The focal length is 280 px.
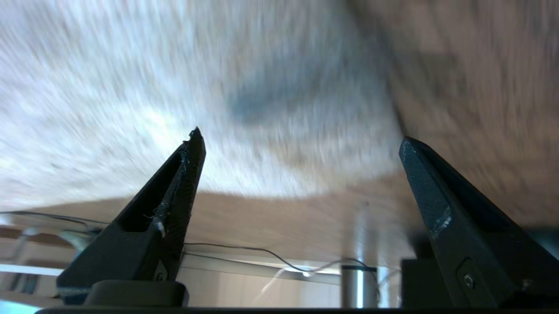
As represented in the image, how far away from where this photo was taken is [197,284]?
74.40 inches
